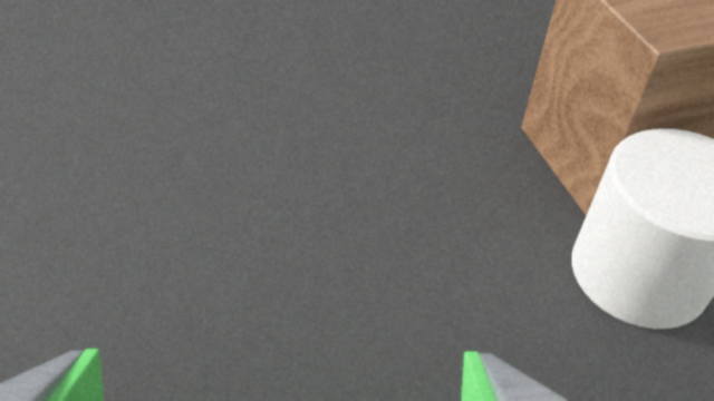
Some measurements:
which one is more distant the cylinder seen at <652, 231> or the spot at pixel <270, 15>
The spot at pixel <270, 15>

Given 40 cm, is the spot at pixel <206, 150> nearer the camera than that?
Yep

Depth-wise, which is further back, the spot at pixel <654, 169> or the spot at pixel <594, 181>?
The spot at pixel <594, 181>

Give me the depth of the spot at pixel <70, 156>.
~18.0 cm

